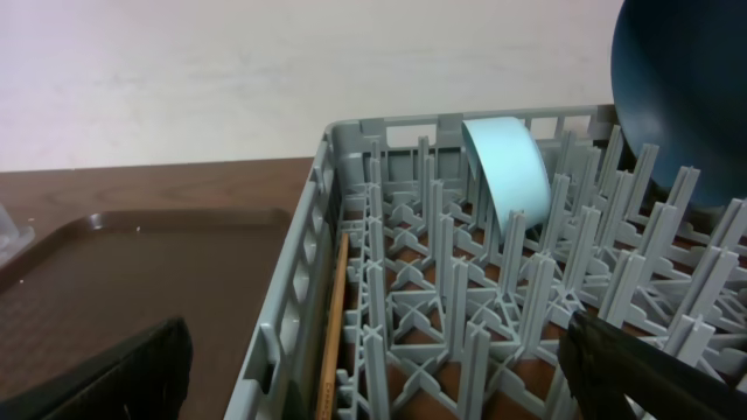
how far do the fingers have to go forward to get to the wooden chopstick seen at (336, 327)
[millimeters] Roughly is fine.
153 mm.
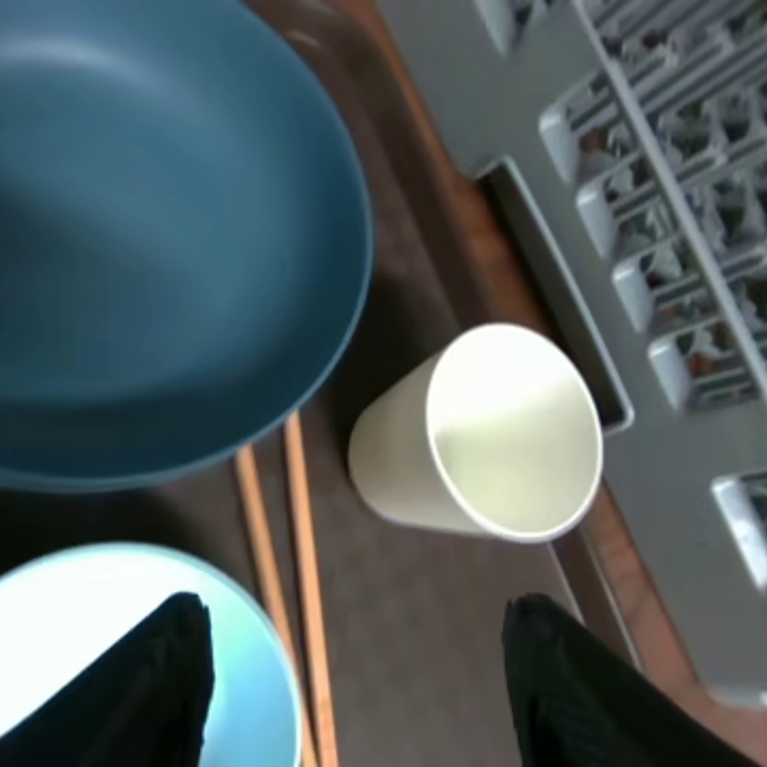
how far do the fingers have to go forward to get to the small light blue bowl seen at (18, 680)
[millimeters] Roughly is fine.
87 mm.
